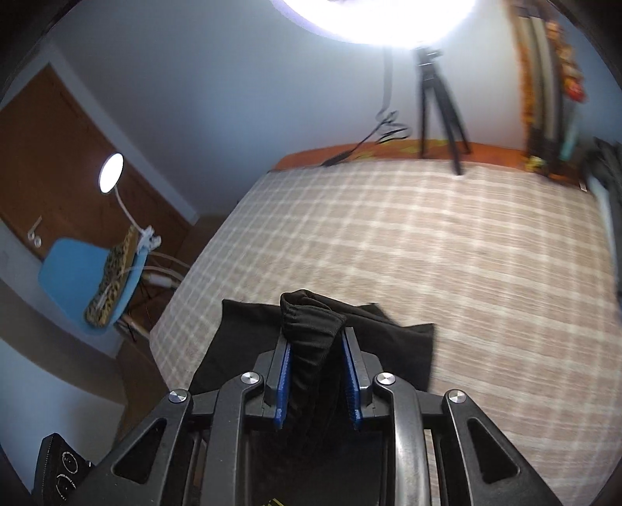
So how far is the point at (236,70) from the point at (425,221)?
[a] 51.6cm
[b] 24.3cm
a
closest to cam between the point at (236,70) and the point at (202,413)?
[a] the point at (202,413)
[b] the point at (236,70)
a
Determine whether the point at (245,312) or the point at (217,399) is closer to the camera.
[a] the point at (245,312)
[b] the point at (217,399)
b
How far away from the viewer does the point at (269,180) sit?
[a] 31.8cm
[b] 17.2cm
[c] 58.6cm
c
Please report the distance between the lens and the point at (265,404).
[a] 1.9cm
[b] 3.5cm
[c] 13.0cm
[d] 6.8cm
d
